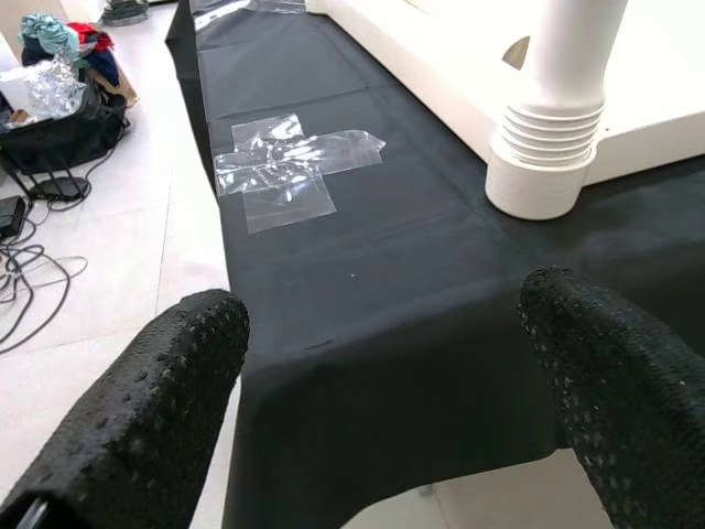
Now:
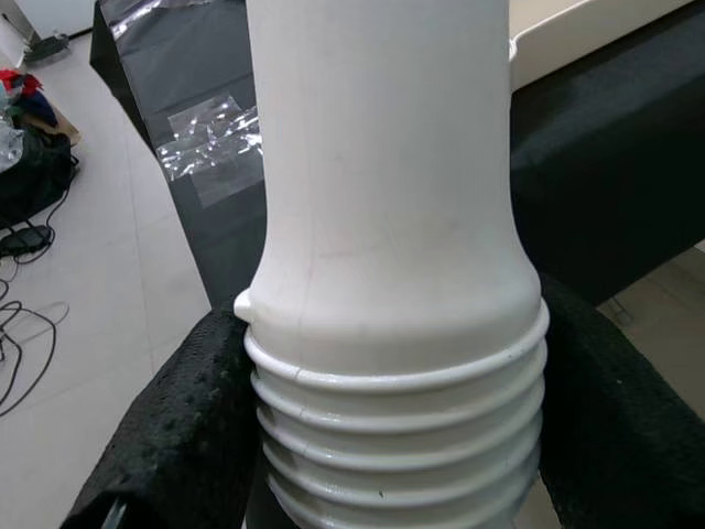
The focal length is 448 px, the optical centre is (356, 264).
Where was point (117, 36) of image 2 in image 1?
[198, 28]
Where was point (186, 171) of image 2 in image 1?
[239, 189]
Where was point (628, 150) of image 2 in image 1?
[687, 280]
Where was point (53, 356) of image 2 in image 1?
[61, 308]
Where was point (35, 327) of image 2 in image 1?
[51, 276]
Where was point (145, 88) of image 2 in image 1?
[216, 89]
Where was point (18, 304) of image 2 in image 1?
[40, 249]
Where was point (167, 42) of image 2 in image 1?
[246, 46]
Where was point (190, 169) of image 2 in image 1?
[242, 187]
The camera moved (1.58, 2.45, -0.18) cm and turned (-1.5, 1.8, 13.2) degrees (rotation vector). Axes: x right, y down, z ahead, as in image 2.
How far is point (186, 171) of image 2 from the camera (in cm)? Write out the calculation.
Same point in image 1: (239, 189)
Lens distortion: small
With the camera's turn undone = (239, 189) rotated by (1.5, -1.8, -13.2) degrees = (208, 207)
Shift in y = 207 − 171 = 36 px
Pixels from centre = 207 − 264 = -57 px
Depth = (focal length × move down − pixels from centre × move ahead) ÷ shift = (448 × 2.45 − (-57) × (-0.18)) ÷ 36 = (1097.6 − 10.26) ÷ 36 = 1087.34 ÷ 36 = 30.2 cm
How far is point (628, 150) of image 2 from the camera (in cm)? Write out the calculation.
Same point in image 1: (687, 280)
Lens distortion: small
With the camera's turn undone = (687, 280) rotated by (1.5, -1.8, -13.2) degrees = (660, 195)
Shift in y = 195 − 150 = 45 px
Pixels from centre = 195 − 264 = -69 px
Depth = (focal length × move down − pixels from centre × move ahead) ÷ shift = (448 × 2.45 − (-69) × (-0.18)) ÷ 45 = (1097.6 − 12.42) ÷ 45 = 1085.18 ÷ 45 = 24.1 cm
